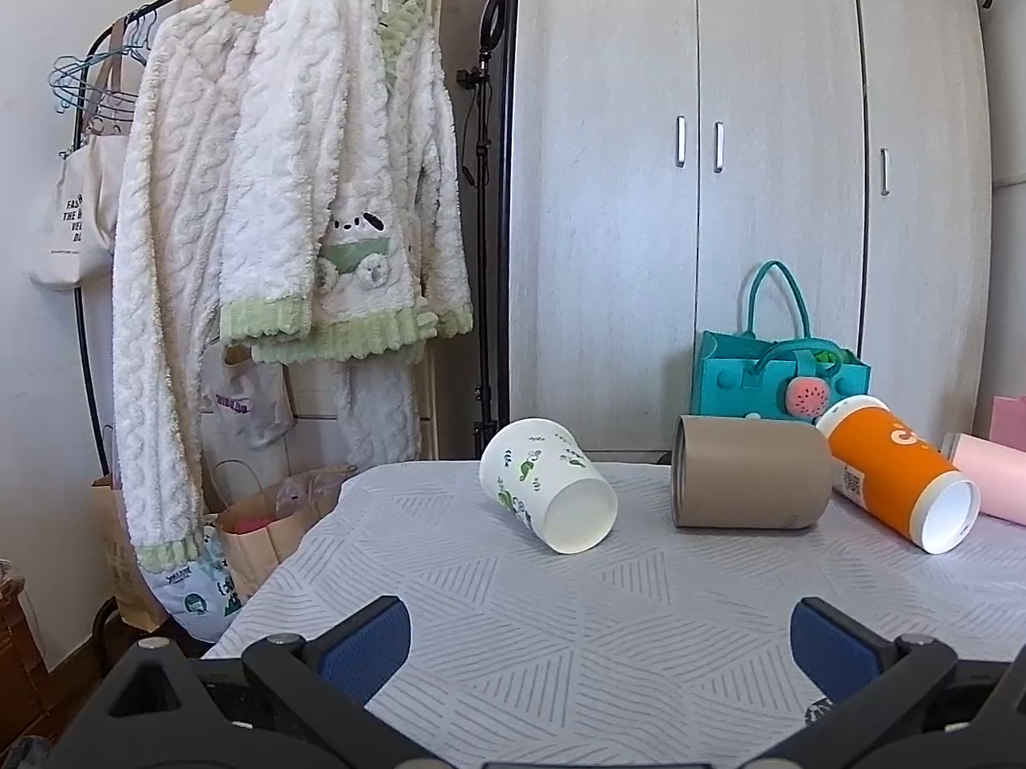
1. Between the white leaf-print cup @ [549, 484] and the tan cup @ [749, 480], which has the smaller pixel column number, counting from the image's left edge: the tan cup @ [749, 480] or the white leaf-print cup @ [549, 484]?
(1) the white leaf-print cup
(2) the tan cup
(1)
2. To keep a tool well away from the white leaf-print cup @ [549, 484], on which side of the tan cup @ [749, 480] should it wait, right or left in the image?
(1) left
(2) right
(2)
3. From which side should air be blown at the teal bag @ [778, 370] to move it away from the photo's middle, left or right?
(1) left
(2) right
(1)
